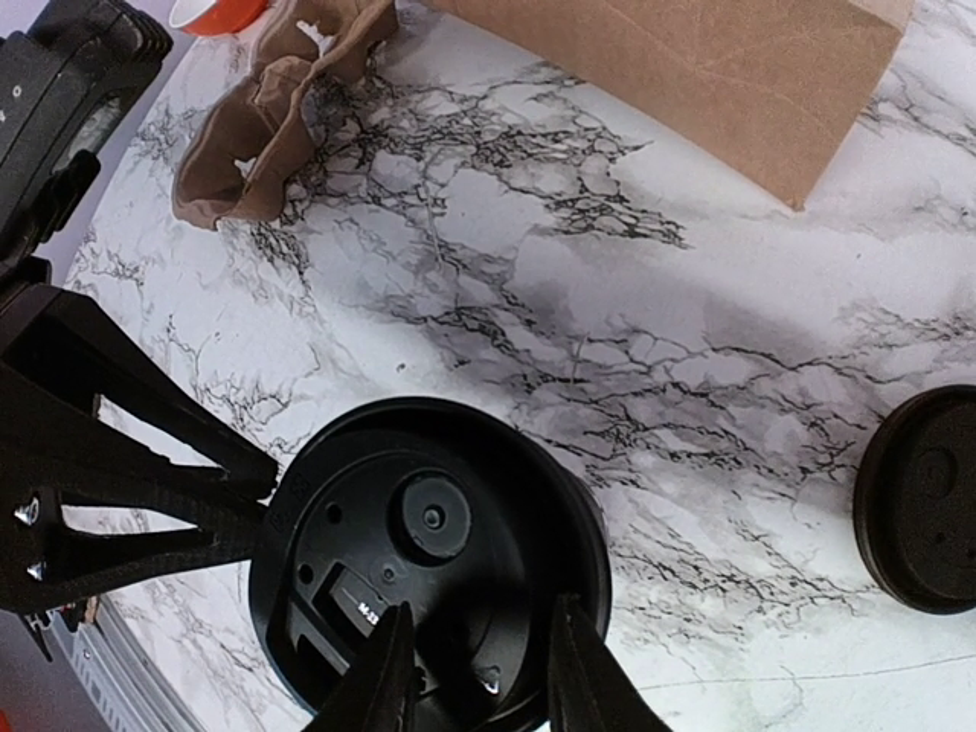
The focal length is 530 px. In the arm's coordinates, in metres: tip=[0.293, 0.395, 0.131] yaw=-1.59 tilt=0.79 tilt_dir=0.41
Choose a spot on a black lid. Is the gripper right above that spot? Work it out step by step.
Black lid: at (418, 502)
Going straight down, the gripper lands at: (481, 627)
Error right in the image: about -0.013 m
Error up in the image: about 0.025 m
Image right, in the arm's axes = (cos(yaw), sin(yaw)) = (cos(-1.59), sin(-1.59)) = (-0.019, -1.000)
Image up, in the arm's axes = (-sin(yaw), cos(yaw)) = (1.000, -0.019)
Move = error right * image right + error up * image up = -0.013 * (-0.019, -1.000) + 0.025 * (1.000, -0.019) = (0.025, 0.013) m
New position = tip + move = (0.293, 0.395) + (0.025, 0.013) = (0.318, 0.408) m
Distance to move = sqrt(0.025^2 + 0.013^2) = 0.028 m
Lined up (within 0.02 m)? 0.028 >= 0.02, so no
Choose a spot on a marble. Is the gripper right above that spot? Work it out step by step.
Marble: at (499, 243)
Going straight down, the gripper lands at: (481, 627)
Error right in the image: about -0.037 m (as if seen from straight overhead; perspective puts the point's pixel right of the landing spot)
Error up in the image: about 0.143 m
Image right, in the arm's axes = (cos(yaw), sin(yaw)) = (cos(-1.59), sin(-1.59)) = (-0.019, -1.000)
Image up, in the arm's axes = (-sin(yaw), cos(yaw)) = (1.000, -0.019)
Move = error right * image right + error up * image up = -0.037 * (-0.019, -1.000) + 0.143 * (1.000, -0.019) = (0.144, 0.034) m
New position = tip + move = (0.293, 0.395) + (0.144, 0.034) = (0.437, 0.429) m
Distance to move = sqrt(0.144^2 + 0.034^2) = 0.148 m
Lined up (within 0.02 m)? 0.148 >= 0.02, so no
